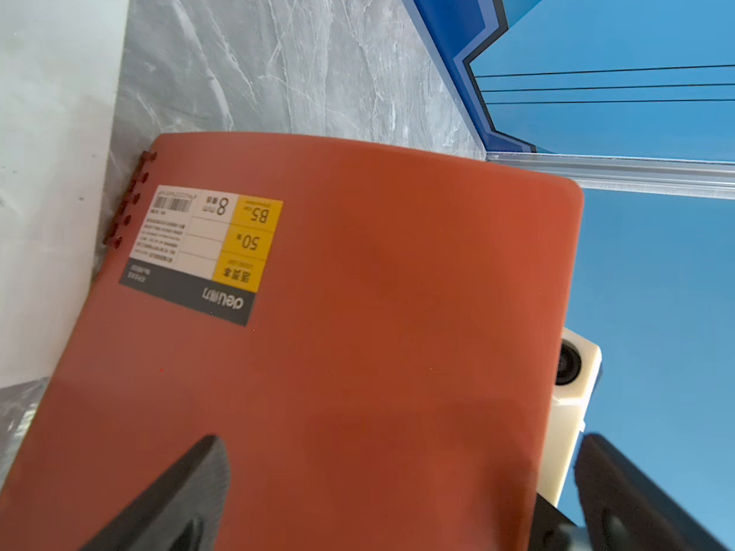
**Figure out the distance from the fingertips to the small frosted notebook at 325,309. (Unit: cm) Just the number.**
5.1

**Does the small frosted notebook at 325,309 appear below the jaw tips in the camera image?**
no

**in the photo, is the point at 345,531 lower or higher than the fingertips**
lower

